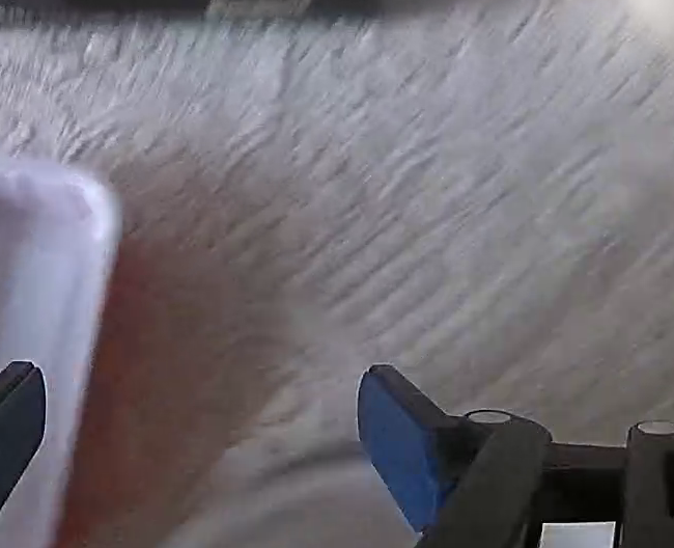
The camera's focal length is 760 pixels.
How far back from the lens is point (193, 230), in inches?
13.2 inches.
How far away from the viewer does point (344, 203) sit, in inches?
Estimated at 13.5 inches.
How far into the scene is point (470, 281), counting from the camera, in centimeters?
It's 33.2 centimeters away.
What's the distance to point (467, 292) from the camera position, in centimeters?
Depth: 33.0 centimeters.
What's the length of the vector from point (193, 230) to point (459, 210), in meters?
approx 0.119 meters
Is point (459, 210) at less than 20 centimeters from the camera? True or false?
false
